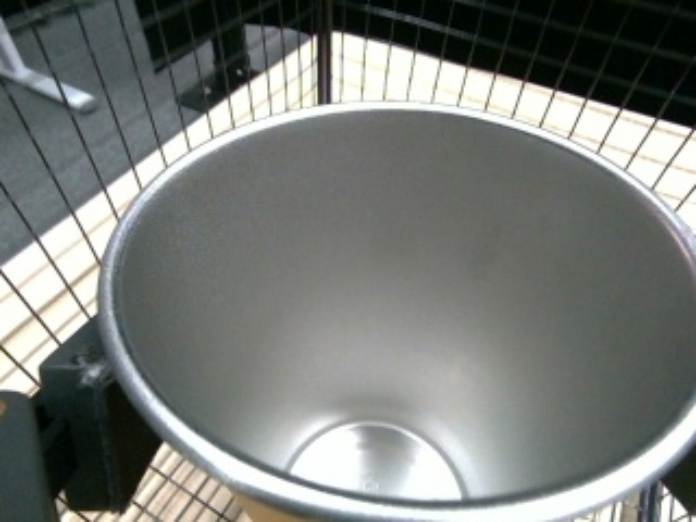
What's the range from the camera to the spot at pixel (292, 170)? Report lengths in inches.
3.7

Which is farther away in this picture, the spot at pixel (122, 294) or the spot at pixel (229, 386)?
spot at pixel (229, 386)

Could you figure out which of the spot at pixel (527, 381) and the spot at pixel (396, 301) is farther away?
spot at pixel (396, 301)

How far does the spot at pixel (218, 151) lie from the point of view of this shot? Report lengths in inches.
3.3

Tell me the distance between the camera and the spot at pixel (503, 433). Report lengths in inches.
3.9

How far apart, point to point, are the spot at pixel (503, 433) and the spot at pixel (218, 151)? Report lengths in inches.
3.1

